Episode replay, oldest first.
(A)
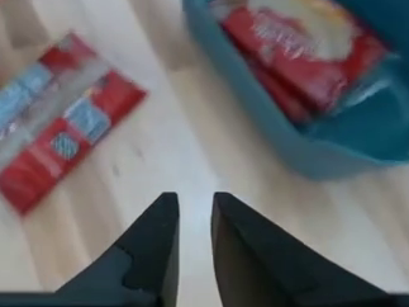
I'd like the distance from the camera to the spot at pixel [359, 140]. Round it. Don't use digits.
forty-two centimetres
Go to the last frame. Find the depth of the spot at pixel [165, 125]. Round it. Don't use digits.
forty centimetres
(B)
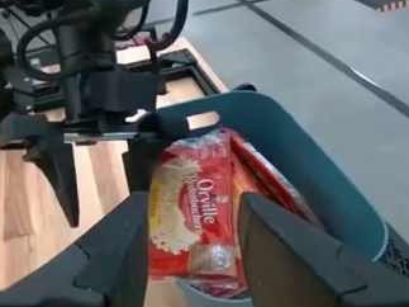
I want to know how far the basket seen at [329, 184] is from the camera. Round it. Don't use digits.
forty-five centimetres
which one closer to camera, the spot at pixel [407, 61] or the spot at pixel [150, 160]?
the spot at pixel [150, 160]
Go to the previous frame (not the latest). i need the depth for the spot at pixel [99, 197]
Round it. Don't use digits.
thirty-six centimetres
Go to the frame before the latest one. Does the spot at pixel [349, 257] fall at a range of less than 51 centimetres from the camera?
yes
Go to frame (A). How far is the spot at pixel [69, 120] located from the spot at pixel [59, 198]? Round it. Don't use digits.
seven centimetres
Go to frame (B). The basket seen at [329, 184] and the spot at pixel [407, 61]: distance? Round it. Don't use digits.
two hundred forty-nine centimetres
